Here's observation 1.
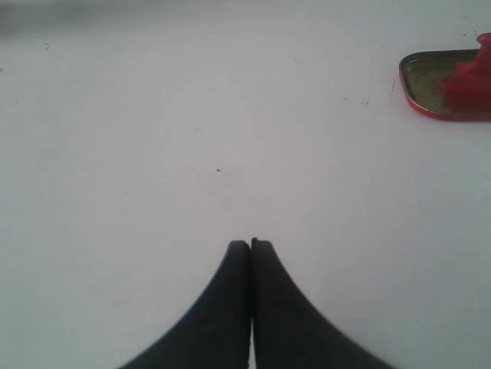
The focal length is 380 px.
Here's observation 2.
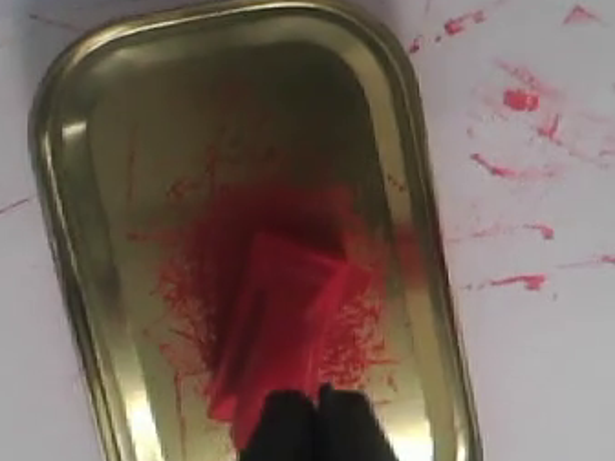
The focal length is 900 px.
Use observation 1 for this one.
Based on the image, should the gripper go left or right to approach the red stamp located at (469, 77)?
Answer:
Right
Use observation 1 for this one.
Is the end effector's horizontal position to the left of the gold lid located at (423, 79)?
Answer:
Yes
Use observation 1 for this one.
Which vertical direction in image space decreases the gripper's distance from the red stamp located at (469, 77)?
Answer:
Up
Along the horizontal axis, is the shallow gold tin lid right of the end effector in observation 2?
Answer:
No
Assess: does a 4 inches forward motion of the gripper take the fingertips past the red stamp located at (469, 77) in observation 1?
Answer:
No
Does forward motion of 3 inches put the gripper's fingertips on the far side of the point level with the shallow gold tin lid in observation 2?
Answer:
No
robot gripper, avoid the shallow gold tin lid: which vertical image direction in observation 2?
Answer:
Down
